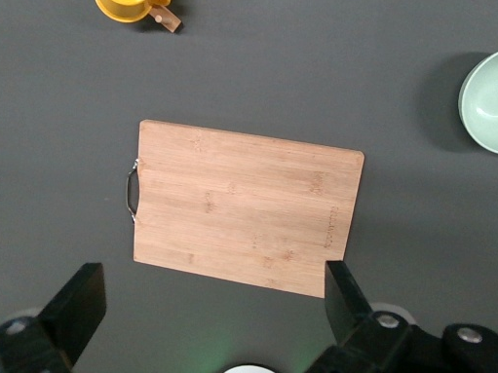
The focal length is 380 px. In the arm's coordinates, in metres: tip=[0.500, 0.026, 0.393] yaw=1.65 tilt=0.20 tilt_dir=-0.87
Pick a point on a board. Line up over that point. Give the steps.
Board: at (243, 208)
Spot straight below the gripper: (276, 131)
Offset right in the picture: about -0.049 m
Offset up in the picture: about -0.117 m
Picture right, in the arm's axes = (cos(yaw), sin(yaw)) = (cos(1.65), sin(1.65)) = (-0.079, 0.997)
Picture up, in the arm's axes = (-sin(yaw), cos(yaw)) = (-0.997, -0.079)
Move = offset right * picture right + offset up * picture up = -0.049 * (-0.079, 0.997) + (-0.117) * (-0.997, -0.079) = (0.121, -0.040) m
Target = tip + move = (0.500, 0.026) + (0.121, -0.040) = (0.621, -0.014) m
Distance to move = sqrt(0.121^2 + (-0.040)^2) = 0.127 m
Lined up before moving (within 0.02 m)? 0.127 >= 0.02, so no
